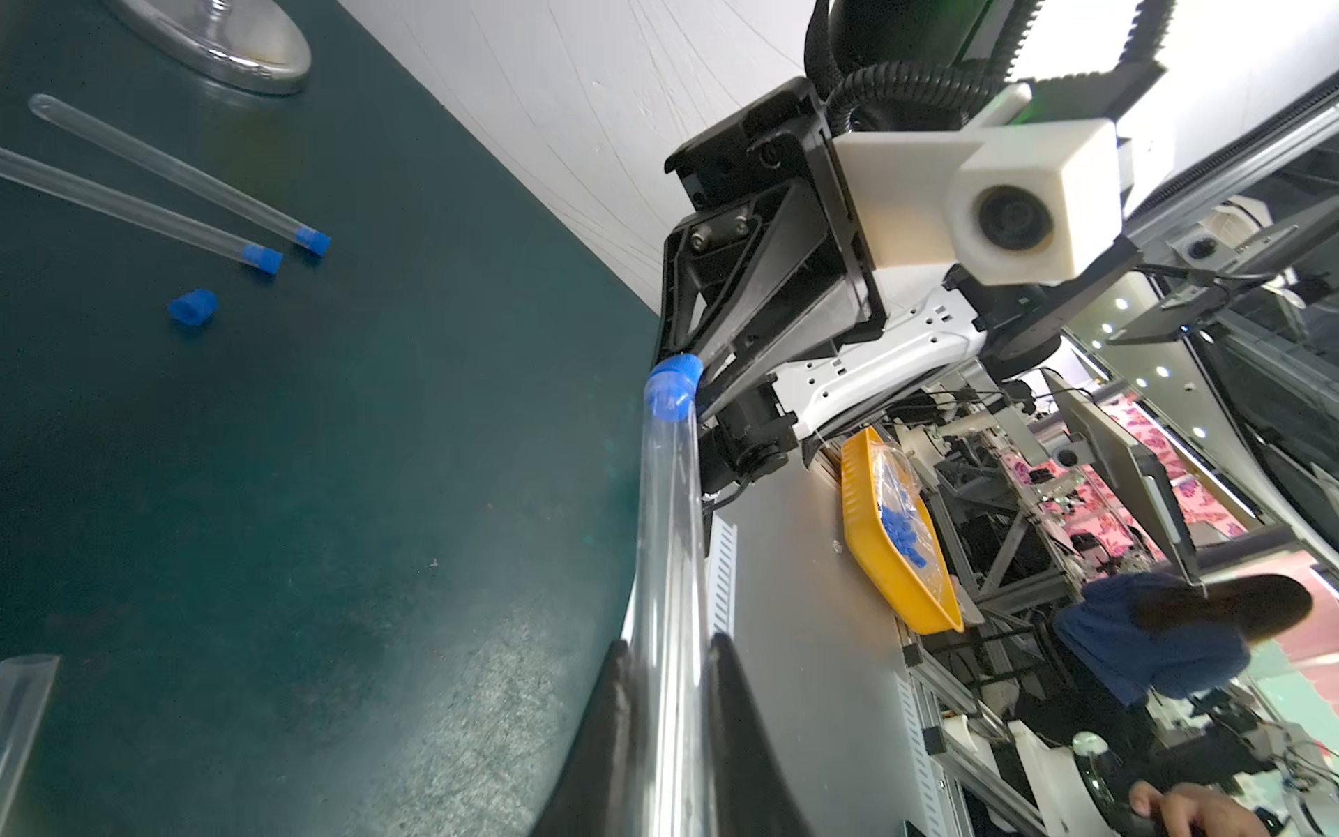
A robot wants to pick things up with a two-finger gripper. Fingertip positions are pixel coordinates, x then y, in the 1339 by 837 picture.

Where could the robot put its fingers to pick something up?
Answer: [[232, 274], [280, 249]]

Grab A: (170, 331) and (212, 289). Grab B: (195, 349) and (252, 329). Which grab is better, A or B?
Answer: A

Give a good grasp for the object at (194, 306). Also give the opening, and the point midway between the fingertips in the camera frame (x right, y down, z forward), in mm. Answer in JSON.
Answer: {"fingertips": [[162, 321], [222, 301]], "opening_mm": 35, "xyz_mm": [-294, -54, 294]}

